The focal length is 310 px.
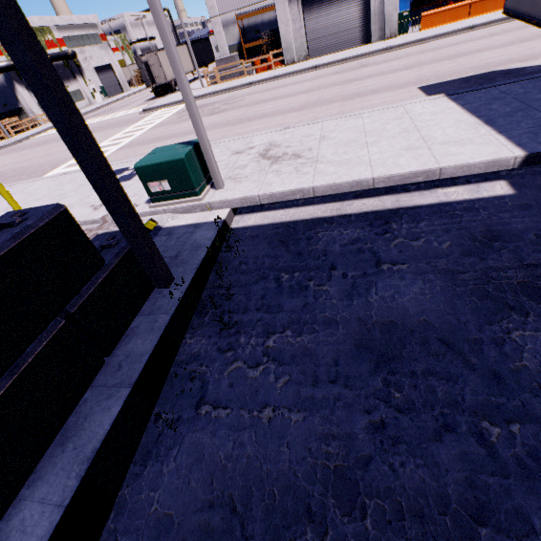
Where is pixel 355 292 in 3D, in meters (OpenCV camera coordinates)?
(1.35, 0.35, 4.84)

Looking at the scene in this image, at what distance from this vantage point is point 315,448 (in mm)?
3321

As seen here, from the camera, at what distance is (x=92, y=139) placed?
4058mm

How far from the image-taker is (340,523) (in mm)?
2799

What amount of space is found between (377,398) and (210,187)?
6367 mm

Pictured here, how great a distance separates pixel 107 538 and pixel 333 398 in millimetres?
2856

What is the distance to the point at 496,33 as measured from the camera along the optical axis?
669 inches

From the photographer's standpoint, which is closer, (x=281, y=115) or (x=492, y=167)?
(x=492, y=167)

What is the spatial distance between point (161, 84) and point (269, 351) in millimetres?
37472

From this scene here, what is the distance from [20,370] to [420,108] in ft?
35.6

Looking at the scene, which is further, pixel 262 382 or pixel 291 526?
pixel 262 382

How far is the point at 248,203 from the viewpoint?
720 centimetres

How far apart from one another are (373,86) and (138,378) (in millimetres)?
15413

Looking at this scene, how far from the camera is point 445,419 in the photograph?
10.5 ft

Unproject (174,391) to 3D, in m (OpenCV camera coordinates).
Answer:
(-1.37, 1.73, 4.32)

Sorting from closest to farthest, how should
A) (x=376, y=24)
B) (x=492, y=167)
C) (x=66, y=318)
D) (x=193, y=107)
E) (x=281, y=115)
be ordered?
(x=66, y=318) < (x=492, y=167) < (x=193, y=107) < (x=281, y=115) < (x=376, y=24)

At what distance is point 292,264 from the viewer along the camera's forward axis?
5707 millimetres

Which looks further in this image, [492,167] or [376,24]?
[376,24]

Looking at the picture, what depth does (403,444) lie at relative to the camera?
314 centimetres

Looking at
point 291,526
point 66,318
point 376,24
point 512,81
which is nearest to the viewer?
point 291,526

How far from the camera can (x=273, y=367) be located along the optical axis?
4.20 meters

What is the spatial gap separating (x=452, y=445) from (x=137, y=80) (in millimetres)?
75328

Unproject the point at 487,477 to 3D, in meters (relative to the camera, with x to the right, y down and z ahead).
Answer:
(2.04, 1.94, 2.77)
